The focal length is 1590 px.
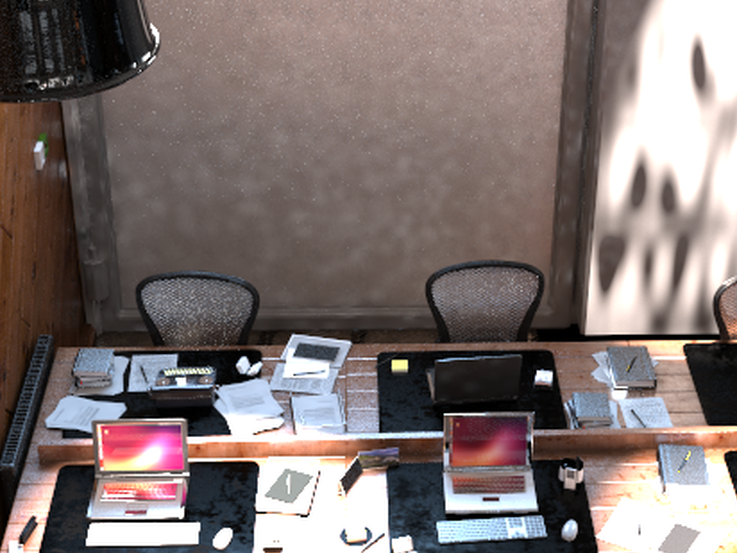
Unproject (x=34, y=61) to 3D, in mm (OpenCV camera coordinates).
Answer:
(-567, -366, 2759)

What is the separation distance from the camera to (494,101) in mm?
8460

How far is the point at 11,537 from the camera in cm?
653

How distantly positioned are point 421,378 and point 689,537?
5.18 ft

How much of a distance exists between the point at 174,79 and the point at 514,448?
291 centimetres

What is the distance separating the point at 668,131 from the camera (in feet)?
26.9

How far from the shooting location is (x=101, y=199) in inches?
342

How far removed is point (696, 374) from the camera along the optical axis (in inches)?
293

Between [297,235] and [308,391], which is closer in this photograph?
[308,391]

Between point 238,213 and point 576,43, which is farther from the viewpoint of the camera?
point 238,213

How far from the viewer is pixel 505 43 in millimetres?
8286

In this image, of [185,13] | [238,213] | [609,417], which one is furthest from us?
[238,213]

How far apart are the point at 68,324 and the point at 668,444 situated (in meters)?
3.37

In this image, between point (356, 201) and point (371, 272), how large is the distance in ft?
1.54

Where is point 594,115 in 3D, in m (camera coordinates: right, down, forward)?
(1.19, -0.85, 8.26)

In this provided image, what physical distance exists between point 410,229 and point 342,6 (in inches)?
54.0

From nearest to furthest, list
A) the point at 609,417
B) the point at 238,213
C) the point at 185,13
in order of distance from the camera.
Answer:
the point at 609,417, the point at 185,13, the point at 238,213

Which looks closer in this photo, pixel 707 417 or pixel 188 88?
pixel 707 417

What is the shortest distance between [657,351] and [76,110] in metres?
3.26

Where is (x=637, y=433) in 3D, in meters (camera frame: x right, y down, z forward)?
(1.19, 0.69, 6.92)

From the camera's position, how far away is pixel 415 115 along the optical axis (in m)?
8.50

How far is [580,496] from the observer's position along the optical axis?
6.69m

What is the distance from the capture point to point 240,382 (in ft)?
24.3
